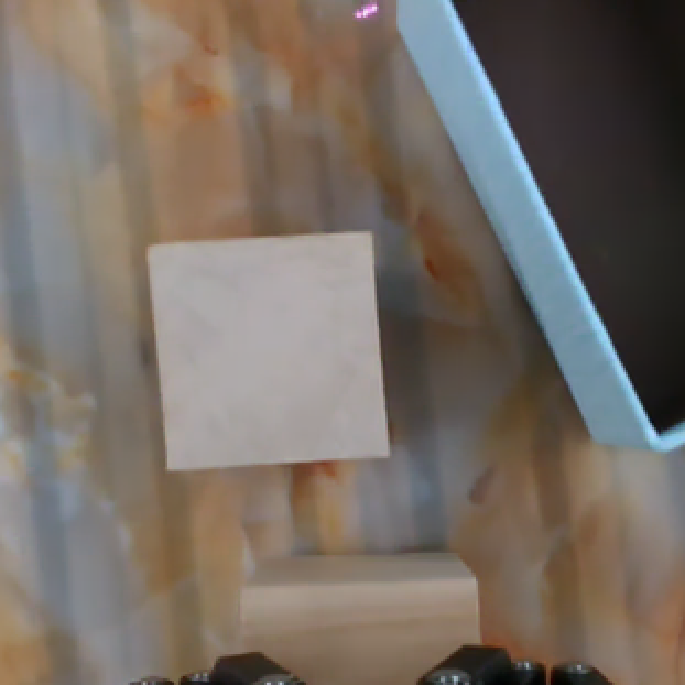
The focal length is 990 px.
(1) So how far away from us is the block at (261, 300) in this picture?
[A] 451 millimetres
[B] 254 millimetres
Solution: B
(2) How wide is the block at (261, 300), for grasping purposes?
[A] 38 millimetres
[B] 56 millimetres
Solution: B
